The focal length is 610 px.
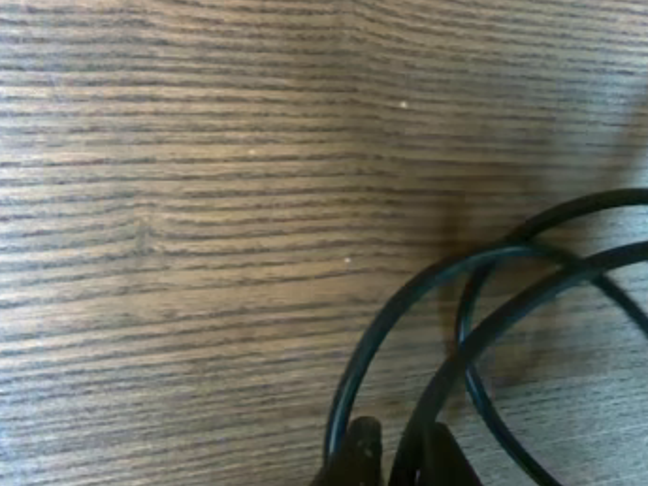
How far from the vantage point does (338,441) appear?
0.13 m

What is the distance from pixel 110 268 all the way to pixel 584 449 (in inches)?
4.74

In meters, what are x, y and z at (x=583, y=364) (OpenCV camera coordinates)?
(0.064, 0.030, 0.144)

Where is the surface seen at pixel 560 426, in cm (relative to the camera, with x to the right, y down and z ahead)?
(5.9, 4.6, 14.6)

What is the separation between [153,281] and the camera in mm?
116

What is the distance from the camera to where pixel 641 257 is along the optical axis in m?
0.14

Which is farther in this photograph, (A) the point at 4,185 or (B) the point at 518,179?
(B) the point at 518,179

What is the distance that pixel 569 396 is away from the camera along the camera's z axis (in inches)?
5.70

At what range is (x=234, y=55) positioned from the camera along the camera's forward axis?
11.1 cm

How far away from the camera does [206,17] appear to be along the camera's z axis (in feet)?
0.36

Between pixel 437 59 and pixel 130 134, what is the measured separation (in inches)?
2.33

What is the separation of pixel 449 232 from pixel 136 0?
0.07 metres

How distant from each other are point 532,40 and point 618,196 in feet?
0.14

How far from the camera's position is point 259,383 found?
0.12m

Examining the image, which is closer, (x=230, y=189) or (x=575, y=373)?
(x=230, y=189)

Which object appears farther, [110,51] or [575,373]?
[575,373]

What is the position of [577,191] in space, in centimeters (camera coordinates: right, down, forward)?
(5.8, -1.2, 13.3)

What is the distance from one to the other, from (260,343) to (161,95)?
0.164 ft

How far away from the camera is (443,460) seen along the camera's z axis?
0.07 metres

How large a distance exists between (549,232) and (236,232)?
0.227 feet

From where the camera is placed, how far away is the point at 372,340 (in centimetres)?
12.8
